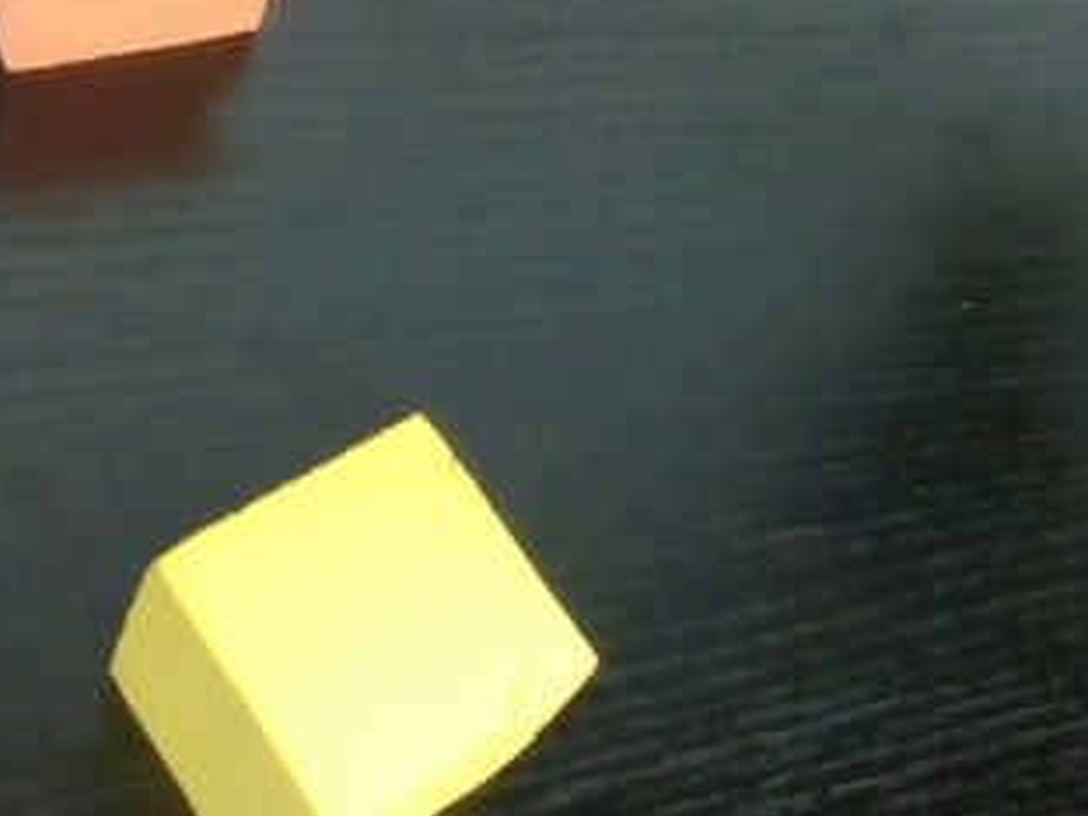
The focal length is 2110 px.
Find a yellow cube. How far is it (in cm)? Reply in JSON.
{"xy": [351, 649], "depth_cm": 23.1}
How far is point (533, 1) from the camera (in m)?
0.339
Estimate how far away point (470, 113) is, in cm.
32.2
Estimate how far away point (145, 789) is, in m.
0.251
